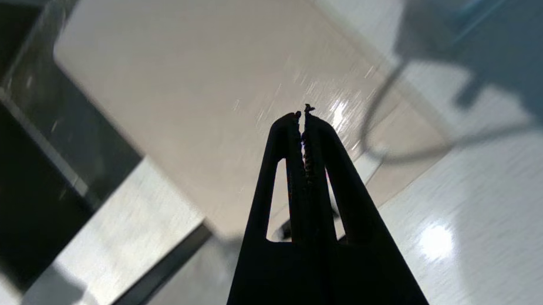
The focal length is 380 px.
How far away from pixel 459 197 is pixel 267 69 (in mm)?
213

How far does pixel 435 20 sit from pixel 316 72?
0.109 metres

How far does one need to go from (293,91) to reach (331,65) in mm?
45

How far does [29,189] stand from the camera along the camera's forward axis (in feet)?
2.513

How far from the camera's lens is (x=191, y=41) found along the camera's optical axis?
0.385m

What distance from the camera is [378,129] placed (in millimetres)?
346

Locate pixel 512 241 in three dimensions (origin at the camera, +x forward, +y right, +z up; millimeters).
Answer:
(333, 212, -79)

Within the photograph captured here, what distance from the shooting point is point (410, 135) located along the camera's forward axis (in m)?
0.338

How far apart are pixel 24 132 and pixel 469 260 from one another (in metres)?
0.907

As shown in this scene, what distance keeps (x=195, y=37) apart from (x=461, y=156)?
0.279m

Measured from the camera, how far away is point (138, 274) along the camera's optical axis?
49.6 cm

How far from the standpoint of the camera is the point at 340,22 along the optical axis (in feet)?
1.091

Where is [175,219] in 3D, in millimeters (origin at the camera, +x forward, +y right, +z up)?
(458, -115, -81)

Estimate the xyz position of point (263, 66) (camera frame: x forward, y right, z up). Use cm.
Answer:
(36.6, -0.7, 8.5)

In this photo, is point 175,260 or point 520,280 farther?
point 175,260

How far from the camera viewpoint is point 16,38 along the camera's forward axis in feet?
2.504

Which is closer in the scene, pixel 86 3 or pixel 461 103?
pixel 461 103

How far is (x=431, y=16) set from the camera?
309 mm

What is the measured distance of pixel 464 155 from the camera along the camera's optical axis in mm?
329

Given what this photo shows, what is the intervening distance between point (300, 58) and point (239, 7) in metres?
0.078

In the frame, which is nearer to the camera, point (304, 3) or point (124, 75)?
point (304, 3)
